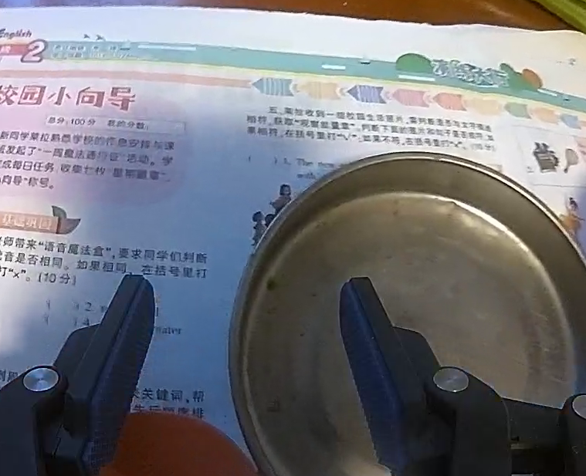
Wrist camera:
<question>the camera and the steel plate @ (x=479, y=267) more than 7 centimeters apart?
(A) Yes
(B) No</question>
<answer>A</answer>
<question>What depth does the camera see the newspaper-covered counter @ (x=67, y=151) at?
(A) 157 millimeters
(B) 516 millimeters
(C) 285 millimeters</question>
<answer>A</answer>
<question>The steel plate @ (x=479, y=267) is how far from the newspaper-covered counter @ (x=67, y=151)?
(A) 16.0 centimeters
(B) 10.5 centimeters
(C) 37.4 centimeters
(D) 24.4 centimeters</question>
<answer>A</answer>
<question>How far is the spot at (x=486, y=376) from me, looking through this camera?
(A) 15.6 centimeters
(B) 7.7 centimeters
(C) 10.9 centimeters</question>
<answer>A</answer>
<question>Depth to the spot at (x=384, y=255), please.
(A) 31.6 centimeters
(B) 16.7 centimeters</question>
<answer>B</answer>
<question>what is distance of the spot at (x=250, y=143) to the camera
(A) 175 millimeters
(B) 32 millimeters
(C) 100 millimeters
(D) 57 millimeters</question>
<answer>A</answer>
